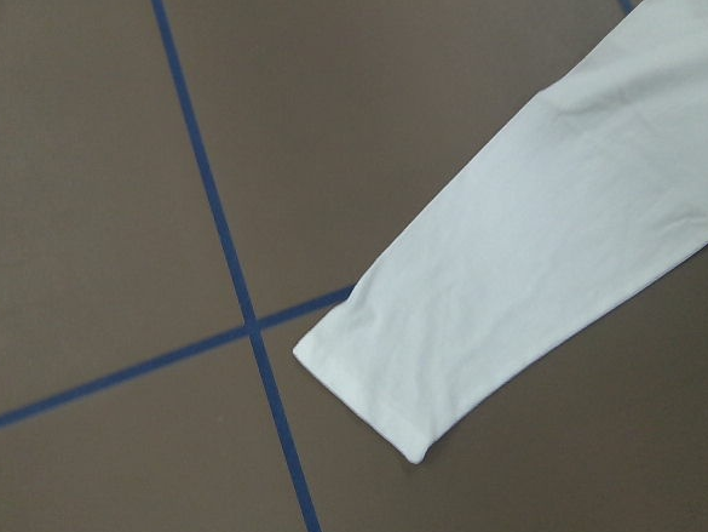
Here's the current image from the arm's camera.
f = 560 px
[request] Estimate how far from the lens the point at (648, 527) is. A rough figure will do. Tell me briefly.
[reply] Roughly 16 inches from the viewpoint.
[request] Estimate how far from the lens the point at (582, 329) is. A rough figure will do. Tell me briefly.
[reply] Roughly 18 inches from the viewpoint.
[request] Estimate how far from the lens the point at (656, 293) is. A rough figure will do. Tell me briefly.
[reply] Roughly 18 inches from the viewpoint.
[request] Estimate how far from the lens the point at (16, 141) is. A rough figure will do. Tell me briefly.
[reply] Roughly 20 inches from the viewpoint.
